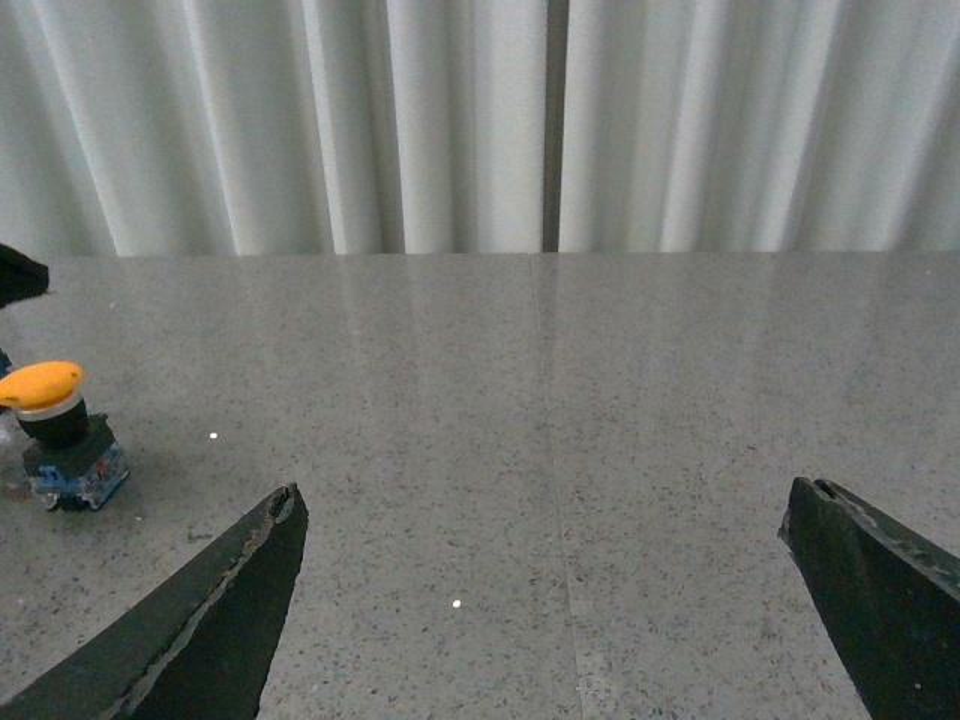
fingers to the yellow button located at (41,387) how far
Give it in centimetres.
29.8 cm
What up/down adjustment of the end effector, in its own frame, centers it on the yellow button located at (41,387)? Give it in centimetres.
down 8.6 cm
